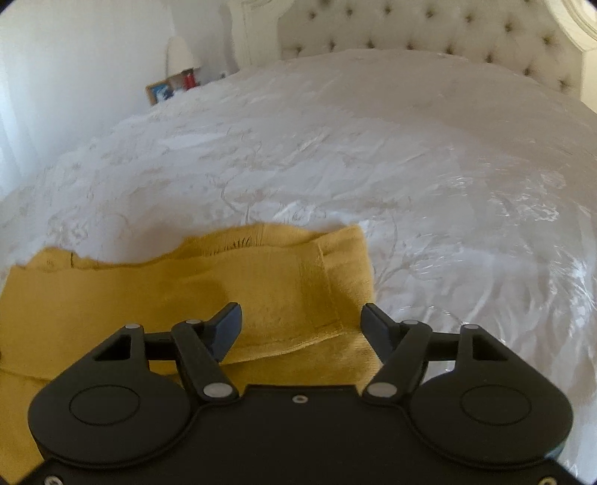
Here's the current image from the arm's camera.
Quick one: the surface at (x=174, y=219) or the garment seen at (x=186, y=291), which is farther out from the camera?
The surface at (x=174, y=219)
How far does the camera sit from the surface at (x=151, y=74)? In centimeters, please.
Approximately 113.7 cm
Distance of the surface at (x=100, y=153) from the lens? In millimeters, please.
Approximately 472 mm
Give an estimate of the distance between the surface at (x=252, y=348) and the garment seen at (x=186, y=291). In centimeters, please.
Approximately 6.5 cm
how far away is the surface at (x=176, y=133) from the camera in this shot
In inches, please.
Approximately 18.7 in
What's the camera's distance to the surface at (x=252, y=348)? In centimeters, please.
Approximately 14.5 cm
